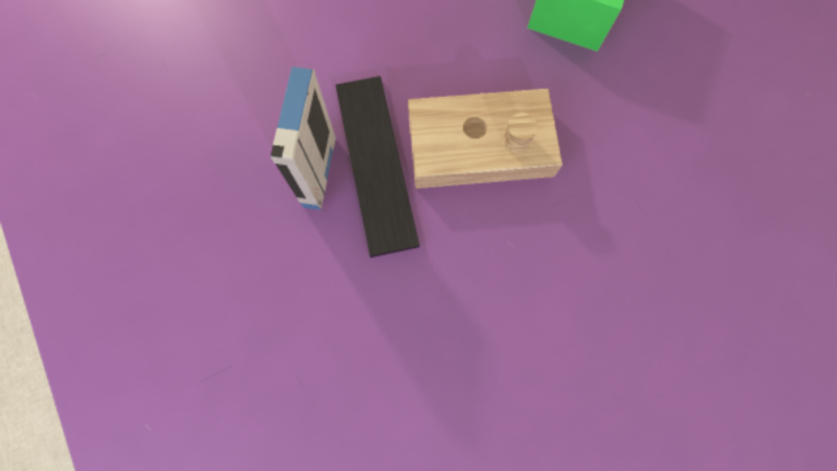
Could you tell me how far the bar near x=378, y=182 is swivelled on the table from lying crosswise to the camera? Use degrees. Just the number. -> 77
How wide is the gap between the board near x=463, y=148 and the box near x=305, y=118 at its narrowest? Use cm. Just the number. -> 4.8
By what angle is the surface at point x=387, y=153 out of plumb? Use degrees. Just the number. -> 90
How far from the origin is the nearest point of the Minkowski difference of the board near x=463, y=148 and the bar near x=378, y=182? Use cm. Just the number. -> 0.6
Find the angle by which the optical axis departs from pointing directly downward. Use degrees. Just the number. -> 16
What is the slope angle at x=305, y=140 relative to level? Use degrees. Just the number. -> 90
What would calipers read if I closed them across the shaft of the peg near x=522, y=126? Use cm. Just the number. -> 1.7
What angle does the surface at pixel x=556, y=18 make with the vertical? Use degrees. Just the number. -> 0
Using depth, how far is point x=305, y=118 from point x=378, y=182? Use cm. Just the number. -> 7.5
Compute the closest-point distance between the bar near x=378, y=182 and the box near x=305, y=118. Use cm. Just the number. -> 0.7
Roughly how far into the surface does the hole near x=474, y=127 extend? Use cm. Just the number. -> 0.6
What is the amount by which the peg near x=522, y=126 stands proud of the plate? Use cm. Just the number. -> 1.9
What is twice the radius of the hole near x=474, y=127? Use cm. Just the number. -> 1.5
